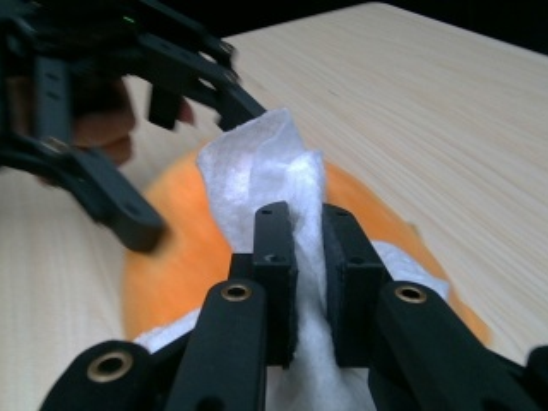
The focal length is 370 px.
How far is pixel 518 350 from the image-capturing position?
189 mm

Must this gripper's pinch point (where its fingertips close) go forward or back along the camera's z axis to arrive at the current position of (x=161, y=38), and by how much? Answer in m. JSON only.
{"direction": "forward", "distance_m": 0.078}

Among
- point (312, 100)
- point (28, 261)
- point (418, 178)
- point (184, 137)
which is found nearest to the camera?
point (28, 261)

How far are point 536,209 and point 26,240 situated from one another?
1.172 ft

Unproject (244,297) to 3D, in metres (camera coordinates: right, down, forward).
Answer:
(-0.005, 0.017, 0.067)

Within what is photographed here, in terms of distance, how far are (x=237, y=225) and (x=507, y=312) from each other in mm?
174

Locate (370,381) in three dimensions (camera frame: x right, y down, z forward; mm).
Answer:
(19, 35, 74)

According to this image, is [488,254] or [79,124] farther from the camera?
[488,254]

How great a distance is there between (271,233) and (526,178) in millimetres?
277

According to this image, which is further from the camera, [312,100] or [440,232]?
[312,100]

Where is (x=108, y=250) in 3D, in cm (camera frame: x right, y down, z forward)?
(-11.1, 3.1, 24.7)

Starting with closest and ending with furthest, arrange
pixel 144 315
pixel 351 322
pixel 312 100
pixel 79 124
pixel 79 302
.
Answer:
pixel 351 322
pixel 144 315
pixel 79 124
pixel 79 302
pixel 312 100

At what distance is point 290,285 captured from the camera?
75 mm

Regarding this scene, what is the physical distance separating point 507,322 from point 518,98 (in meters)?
0.269

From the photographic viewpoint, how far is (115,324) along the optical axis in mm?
207

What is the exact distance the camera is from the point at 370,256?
3.04 inches

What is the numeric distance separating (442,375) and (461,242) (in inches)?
8.51

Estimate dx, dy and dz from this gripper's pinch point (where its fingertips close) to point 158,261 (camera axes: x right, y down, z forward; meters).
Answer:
(-0.043, 0.011, 0.006)

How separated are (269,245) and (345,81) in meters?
0.379

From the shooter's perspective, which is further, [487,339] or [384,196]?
[384,196]

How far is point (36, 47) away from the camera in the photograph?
0.144 meters

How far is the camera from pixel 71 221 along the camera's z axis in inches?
10.61

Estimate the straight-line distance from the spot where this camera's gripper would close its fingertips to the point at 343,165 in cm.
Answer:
20.4

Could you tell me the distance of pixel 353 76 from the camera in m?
0.428

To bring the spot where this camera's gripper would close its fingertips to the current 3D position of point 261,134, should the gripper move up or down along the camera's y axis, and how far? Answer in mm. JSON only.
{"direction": "up", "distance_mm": 32}

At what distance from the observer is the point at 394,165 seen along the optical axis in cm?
30.4

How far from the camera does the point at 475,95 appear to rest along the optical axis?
1.258ft
